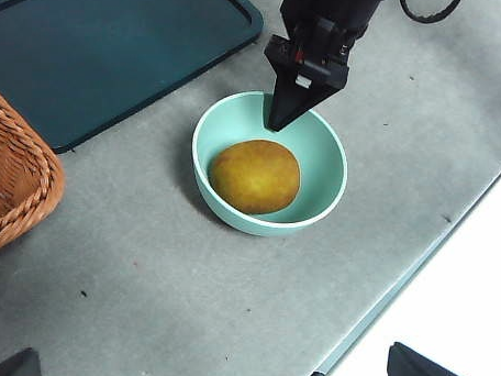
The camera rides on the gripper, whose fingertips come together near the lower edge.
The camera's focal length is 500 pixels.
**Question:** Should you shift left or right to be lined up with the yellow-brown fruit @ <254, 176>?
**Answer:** Right.

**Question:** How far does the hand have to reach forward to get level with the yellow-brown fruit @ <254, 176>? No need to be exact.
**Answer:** Approx. 259 mm.

